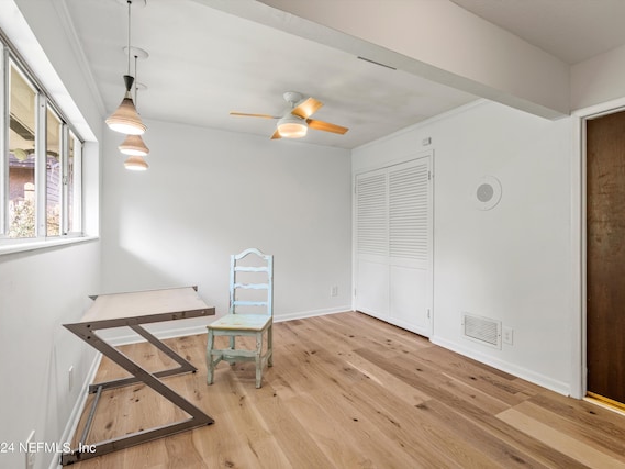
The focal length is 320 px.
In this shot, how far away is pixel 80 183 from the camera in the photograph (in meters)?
3.14

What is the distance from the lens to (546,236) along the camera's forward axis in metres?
2.47

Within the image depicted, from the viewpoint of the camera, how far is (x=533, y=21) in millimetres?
1891

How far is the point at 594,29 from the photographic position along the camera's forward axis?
1.94 metres

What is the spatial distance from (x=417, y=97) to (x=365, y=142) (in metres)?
1.55

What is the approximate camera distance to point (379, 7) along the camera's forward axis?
1.51 metres

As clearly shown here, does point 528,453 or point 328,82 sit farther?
point 328,82

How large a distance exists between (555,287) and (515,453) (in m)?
1.30

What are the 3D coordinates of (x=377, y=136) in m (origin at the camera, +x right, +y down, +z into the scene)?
(0.86, -1.29, 4.19)

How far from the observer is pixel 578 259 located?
89.8 inches

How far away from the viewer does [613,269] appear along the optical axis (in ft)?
7.15

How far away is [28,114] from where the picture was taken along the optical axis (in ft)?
5.97

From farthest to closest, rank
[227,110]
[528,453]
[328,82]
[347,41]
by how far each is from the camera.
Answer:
[227,110]
[328,82]
[528,453]
[347,41]

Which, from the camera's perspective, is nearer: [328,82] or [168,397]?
[168,397]

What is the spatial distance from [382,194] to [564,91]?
88.8 inches

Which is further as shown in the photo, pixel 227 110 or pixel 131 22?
pixel 227 110

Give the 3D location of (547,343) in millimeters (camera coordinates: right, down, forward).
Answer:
(1882, 870, 2481)

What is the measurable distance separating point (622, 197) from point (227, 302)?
3897 millimetres

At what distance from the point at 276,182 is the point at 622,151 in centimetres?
343

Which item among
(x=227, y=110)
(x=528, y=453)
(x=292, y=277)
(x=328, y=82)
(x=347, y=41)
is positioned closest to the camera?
(x=347, y=41)

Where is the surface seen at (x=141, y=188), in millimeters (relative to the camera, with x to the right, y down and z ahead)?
(-1892, -511, 3645)

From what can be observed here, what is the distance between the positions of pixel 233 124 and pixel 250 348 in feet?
8.30

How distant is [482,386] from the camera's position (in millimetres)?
2517
